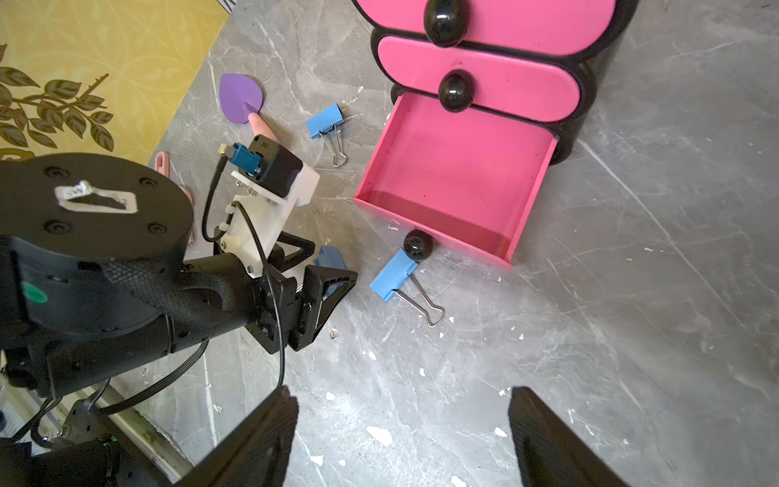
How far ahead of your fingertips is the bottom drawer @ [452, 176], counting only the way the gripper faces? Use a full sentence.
The forward distance from the fingertips along the gripper's axis to the bottom drawer @ [452, 176] is 24.1 centimetres.
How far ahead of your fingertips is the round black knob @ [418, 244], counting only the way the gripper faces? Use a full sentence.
The forward distance from the fingertips along the gripper's axis to the round black knob @ [418, 244] is 18.0 centimetres.
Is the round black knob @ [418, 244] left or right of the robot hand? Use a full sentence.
Relative to the end effector, the round black knob @ [418, 244] falls on the right.
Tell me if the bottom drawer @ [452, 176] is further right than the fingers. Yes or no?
yes
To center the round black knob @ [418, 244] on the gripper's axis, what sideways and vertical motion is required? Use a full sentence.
To center the round black knob @ [418, 244] on the tool axis, the gripper moves 1.8 centimetres right and 3.3 centimetres down.
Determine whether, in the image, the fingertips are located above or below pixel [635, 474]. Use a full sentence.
In the image, the fingertips are above pixel [635, 474].
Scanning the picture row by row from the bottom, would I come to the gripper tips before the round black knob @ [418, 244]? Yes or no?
Yes.
